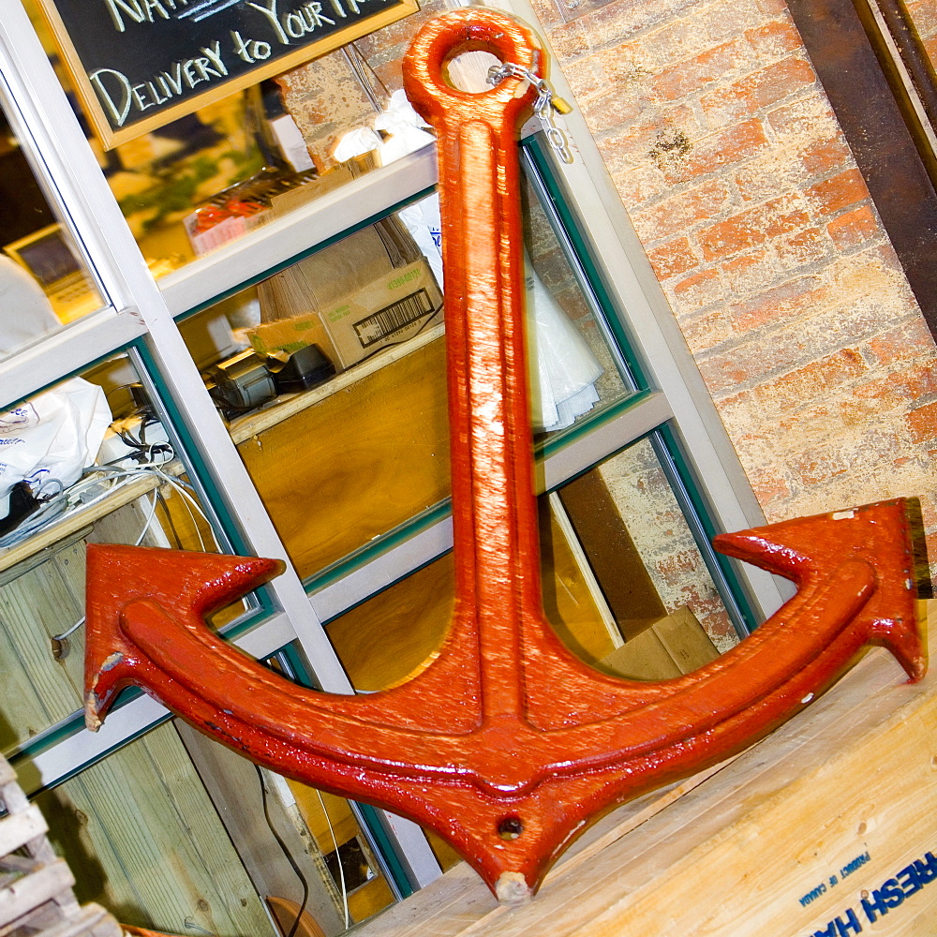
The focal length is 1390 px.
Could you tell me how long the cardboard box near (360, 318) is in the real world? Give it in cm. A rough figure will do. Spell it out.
thirty-five centimetres
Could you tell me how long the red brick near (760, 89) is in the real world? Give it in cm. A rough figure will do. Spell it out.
twenty-one centimetres
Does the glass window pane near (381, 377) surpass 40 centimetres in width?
yes
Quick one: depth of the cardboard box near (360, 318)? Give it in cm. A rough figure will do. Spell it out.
two hundred forty-eight centimetres
